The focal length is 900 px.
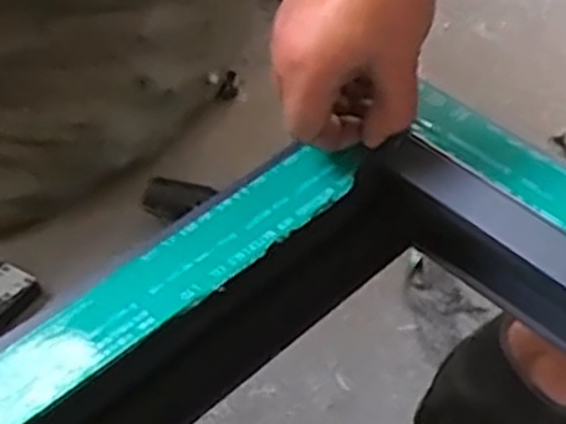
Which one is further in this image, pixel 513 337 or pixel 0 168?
pixel 0 168

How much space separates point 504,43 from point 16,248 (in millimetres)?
500

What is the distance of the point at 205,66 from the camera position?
76.6 cm

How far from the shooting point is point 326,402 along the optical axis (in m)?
0.61

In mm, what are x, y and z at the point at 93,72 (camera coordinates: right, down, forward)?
(-143, -106, 698)

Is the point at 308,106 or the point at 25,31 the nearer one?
the point at 308,106

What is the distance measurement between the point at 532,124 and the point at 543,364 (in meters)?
0.30

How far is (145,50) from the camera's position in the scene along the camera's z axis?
71.0 cm

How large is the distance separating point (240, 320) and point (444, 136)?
0.15m

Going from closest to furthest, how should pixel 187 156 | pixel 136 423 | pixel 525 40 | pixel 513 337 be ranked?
1. pixel 136 423
2. pixel 513 337
3. pixel 187 156
4. pixel 525 40

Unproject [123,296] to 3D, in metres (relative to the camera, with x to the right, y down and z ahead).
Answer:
(-0.074, 0.040, 0.429)

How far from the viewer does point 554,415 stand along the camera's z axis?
54.7cm

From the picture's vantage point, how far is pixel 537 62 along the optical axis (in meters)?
0.86

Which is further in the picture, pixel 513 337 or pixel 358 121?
pixel 513 337

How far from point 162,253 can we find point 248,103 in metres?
0.43

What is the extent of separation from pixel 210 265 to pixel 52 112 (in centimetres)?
30.9

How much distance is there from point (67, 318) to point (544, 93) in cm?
55.8

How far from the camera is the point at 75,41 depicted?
0.68 metres

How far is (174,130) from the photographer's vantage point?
780 mm

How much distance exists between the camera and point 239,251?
1.463 feet

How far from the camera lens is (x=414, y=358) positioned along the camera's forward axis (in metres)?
0.64

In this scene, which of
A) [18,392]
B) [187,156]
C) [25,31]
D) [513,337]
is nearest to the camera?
[18,392]

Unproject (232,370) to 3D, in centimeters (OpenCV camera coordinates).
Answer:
(-2.5, 8.0, 45.7)
